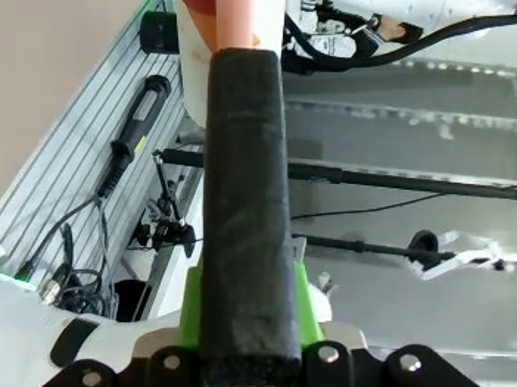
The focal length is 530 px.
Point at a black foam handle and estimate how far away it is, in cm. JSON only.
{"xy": [251, 348], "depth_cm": 9.2}
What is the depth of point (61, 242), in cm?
72.7
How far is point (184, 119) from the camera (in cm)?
120.8
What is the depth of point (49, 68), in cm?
44.1
